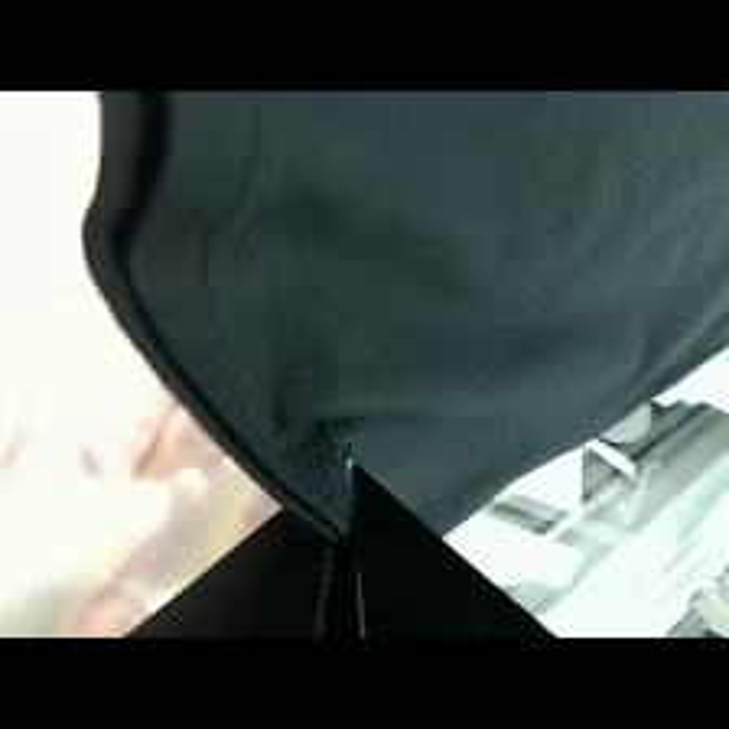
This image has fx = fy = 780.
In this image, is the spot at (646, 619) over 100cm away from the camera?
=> nope
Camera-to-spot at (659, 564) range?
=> Approximately 46.8cm.
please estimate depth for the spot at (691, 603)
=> The depth is 52.9cm.
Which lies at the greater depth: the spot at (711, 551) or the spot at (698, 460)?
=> The more distant is the spot at (711, 551).
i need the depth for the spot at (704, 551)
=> The camera is 51.3cm from the spot at (704, 551).
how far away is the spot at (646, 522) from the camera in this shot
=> 43.0cm or so.
